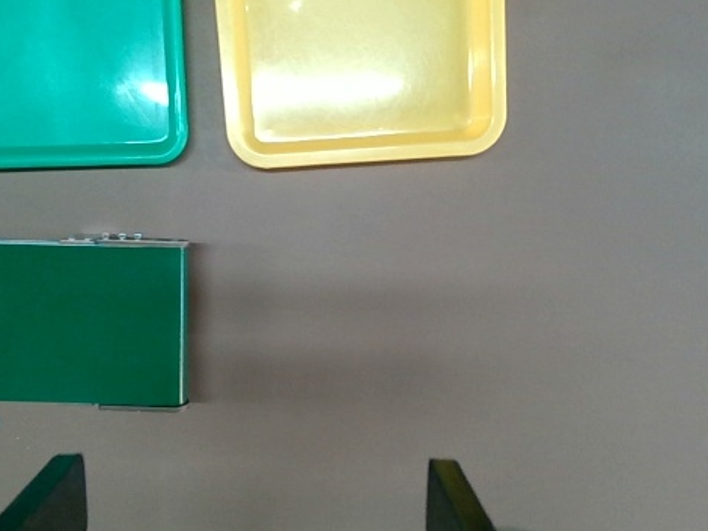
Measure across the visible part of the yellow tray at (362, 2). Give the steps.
True span ≈ 26.6 cm
Opposite edges: (219, 32), (504, 27)
Span in pixels = sqrt((504 - 219)^2 + (32 - 27)^2) = 285 px
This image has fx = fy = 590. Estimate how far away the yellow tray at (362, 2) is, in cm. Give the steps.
Distance = focal length * true span / span in pixels = 590 * 26.6 / 285 = 55.1 cm
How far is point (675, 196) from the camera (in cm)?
58.5
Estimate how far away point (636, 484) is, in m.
0.630
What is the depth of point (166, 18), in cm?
55.2
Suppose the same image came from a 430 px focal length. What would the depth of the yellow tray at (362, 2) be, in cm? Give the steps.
Distance = focal length * true span / span in pixels = 430 * 26.6 / 285 = 40.1 cm
